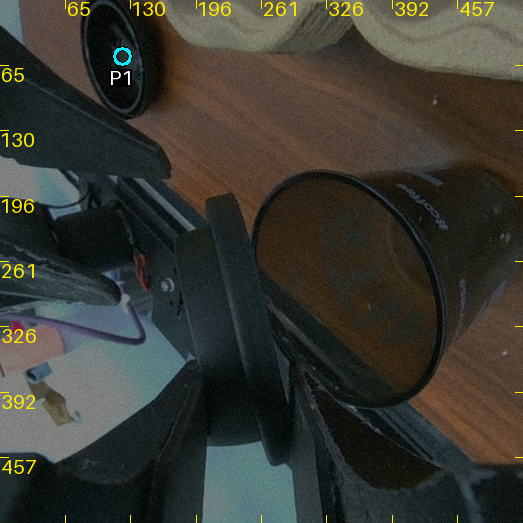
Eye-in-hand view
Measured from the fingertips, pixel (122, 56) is 13.4 in away.
